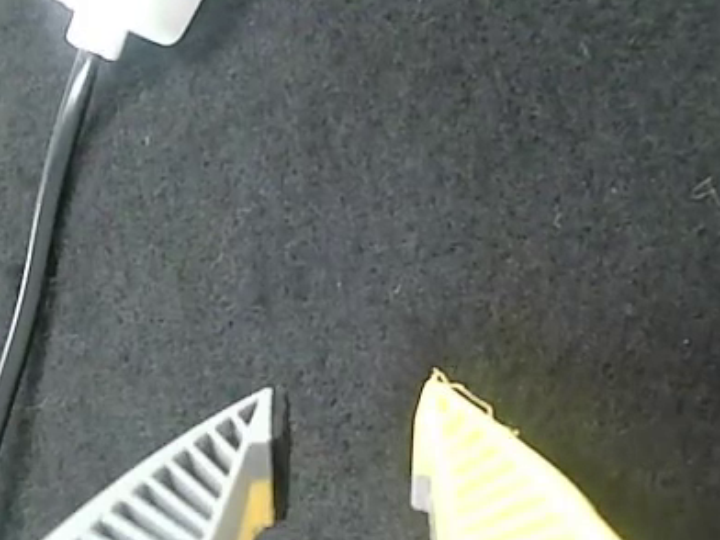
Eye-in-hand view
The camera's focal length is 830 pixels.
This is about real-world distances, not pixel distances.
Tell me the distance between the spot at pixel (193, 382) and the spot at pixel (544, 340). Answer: It's about 7.0 centimetres.
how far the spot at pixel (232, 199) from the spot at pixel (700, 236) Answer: Around 8.9 centimetres, point to point.
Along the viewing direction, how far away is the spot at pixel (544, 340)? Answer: Close to 14.7 centimetres.
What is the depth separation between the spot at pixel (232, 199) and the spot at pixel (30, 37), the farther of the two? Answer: Roughly 2.7 centimetres farther from the camera.
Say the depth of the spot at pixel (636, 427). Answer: Looks like 14.0 centimetres.
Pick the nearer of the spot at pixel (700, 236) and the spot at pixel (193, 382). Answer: The spot at pixel (700, 236), it seems.
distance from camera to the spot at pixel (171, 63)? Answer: I'd estimate 18.4 centimetres.
